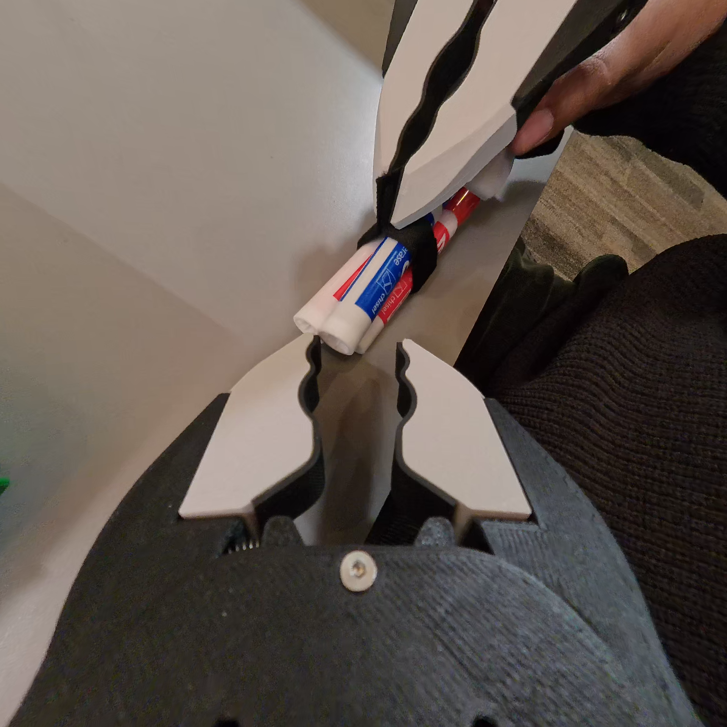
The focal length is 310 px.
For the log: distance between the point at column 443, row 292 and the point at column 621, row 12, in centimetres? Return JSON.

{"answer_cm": 11.8}

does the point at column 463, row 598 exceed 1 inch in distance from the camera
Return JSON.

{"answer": true}

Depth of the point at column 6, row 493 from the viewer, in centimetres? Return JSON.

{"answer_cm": 11.2}

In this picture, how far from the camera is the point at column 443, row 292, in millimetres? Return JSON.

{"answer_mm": 189}

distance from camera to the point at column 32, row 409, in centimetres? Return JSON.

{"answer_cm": 11.9}

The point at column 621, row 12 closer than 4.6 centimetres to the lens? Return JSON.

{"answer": false}

